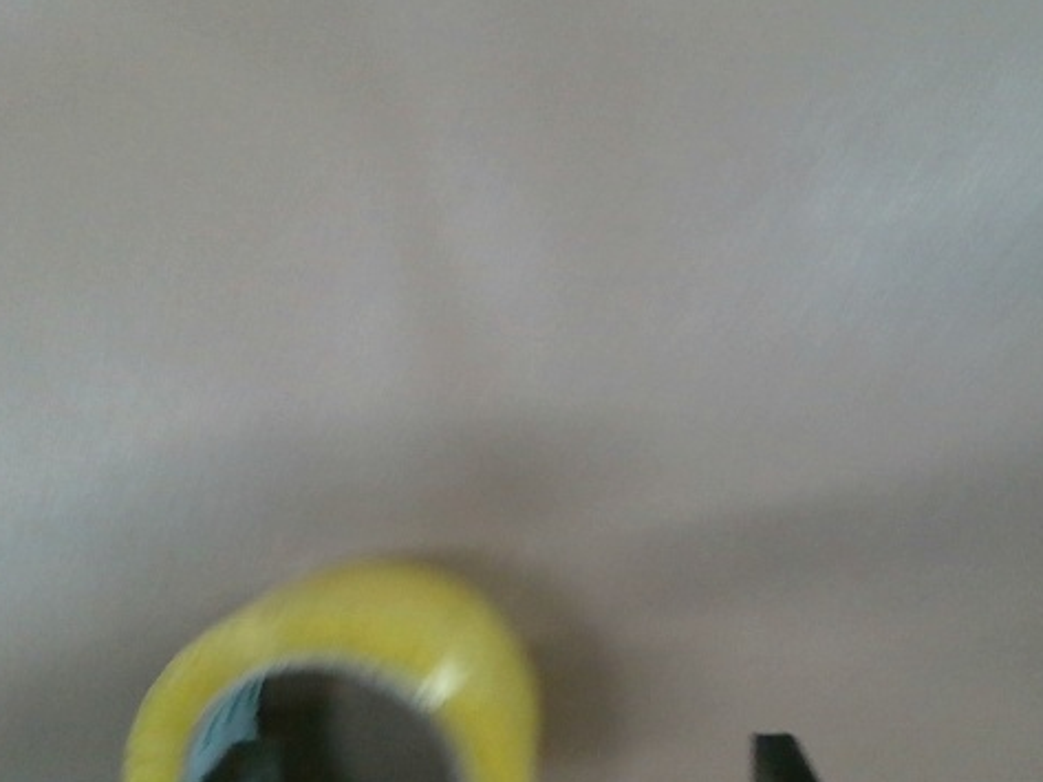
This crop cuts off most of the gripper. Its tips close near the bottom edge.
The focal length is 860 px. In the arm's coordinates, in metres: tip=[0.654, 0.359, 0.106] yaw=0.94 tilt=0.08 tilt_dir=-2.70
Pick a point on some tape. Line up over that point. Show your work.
Tape: at (450, 672)
Where the gripper would land: (559, 614)
Offset right in the image ≈ -0.025 m
Offset up in the image ≈ -0.002 m
Image right, in the arm's axes = (cos(yaw), sin(yaw)) = (cos(0.94), sin(0.94)) = (0.590, 0.808)
Image up, in the arm's axes = (-sin(yaw), cos(yaw)) = (-0.808, 0.590)
Move = offset right × image right + offset up × image up = -0.025 × (0.590, 0.808) + (-0.002) × (-0.808, 0.590) = (-0.013, -0.021) m
New position = tip + move = (0.654, 0.359) + (-0.013, -0.021) = (0.641, 0.338) m
Length of the move = √((-0.013)² + (-0.021)²) = 0.025 m
Already lined up (within 0.02 m)? 0.025 ≥ 0.02, so no
